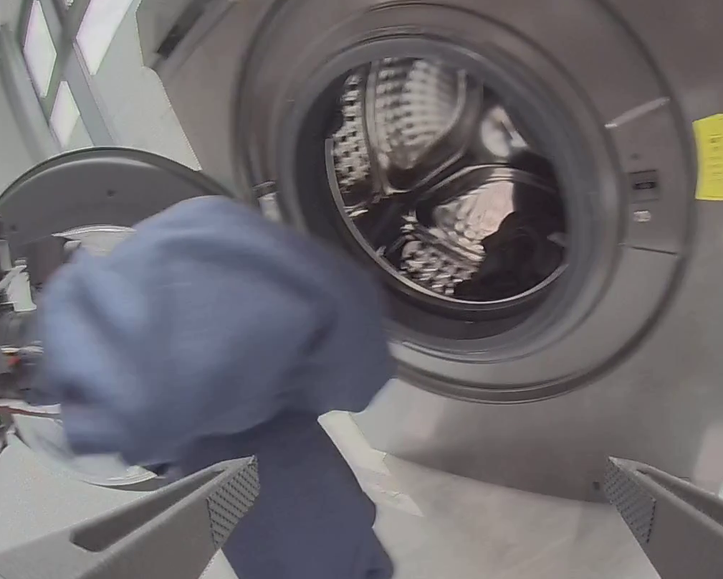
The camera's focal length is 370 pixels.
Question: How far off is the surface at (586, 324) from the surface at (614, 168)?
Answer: 13.8cm.

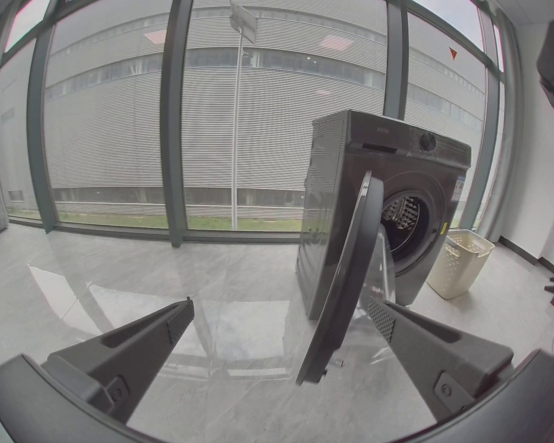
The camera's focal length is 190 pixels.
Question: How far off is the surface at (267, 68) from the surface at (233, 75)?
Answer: 21.4cm.

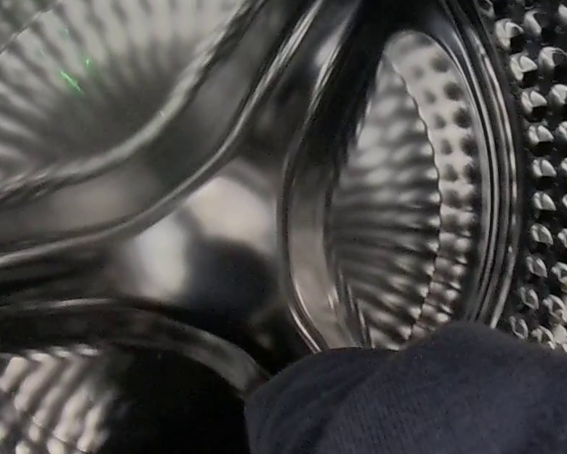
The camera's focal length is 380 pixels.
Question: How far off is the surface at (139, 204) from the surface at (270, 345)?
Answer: 11.5cm.

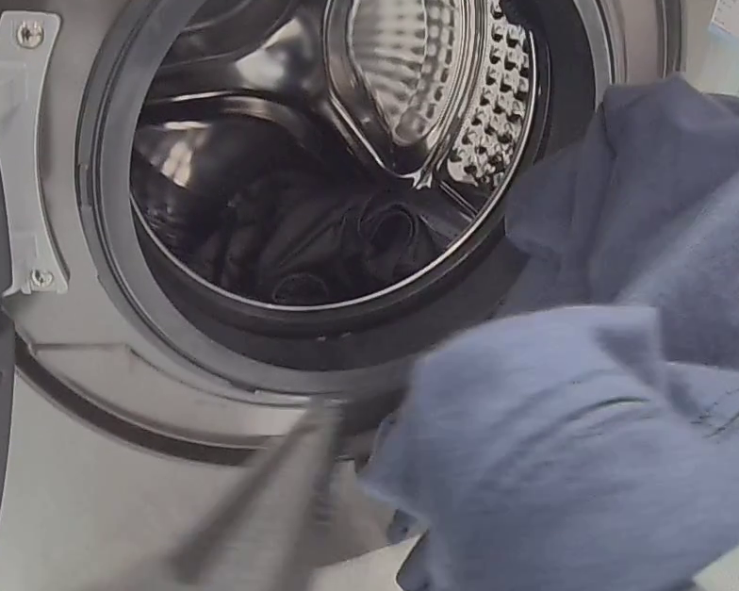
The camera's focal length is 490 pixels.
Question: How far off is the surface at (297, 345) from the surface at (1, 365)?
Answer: 20.4cm.

